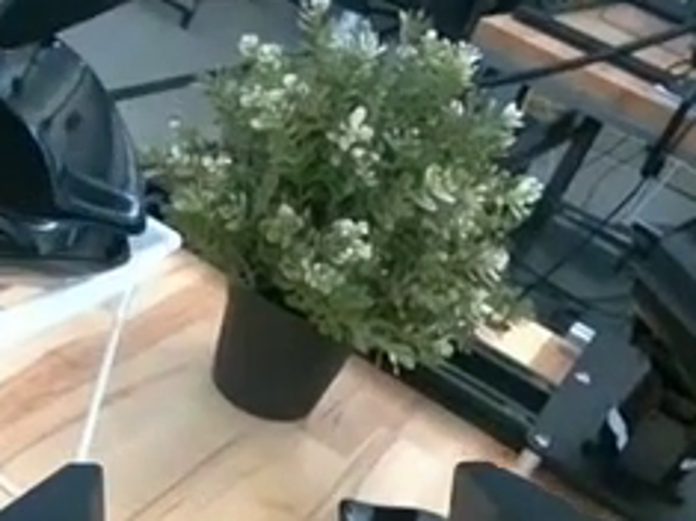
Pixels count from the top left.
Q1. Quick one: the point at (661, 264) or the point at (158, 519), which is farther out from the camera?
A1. point at (661, 264)

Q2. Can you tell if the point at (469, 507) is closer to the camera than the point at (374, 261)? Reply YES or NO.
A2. YES

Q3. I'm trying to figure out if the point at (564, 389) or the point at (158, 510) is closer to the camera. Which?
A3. point at (158, 510)

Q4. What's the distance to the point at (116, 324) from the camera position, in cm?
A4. 55.1

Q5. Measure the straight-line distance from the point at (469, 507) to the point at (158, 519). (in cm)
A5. 36.8

